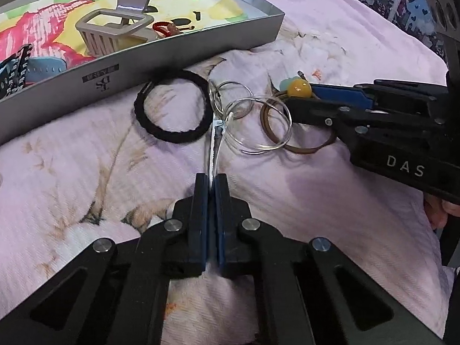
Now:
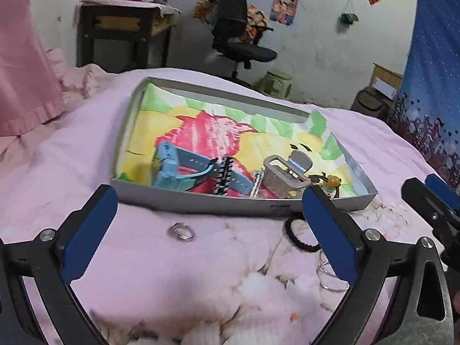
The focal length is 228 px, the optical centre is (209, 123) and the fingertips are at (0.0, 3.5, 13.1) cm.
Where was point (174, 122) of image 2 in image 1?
out of view
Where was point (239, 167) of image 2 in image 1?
[59, 50]
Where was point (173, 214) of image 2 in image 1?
out of view
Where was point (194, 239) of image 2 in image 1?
out of view
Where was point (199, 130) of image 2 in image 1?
[15, 35]
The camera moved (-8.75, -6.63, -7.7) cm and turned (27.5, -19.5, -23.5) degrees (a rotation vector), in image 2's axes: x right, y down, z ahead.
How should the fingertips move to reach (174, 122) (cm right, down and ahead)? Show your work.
In image 1: out of view, so can't triangulate
Estimated depth: about 33.5 cm
Right of the camera: about -5.2 cm
Down from the camera: about 0.0 cm
Offset = (right, down, depth) - fingertips = (-5.2, 0.0, 33.5) - (0.0, 3.5, 13.1) = (-5.2, -3.5, 20.4) cm
Would closing now pinch that exact spot? no
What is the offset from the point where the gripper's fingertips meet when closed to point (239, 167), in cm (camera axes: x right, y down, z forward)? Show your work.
In image 1: (59, 50)
Lens distortion: too large to triangulate
Estimated depth: about 28.9 cm
Right of the camera: about 3.8 cm
Down from the camera: about 5.8 cm
Offset = (right, down, depth) - fingertips = (3.8, 5.8, 28.9) - (0.0, 3.5, 13.1) = (3.8, 2.3, 15.8) cm
Would closing now pinch that exact spot? no
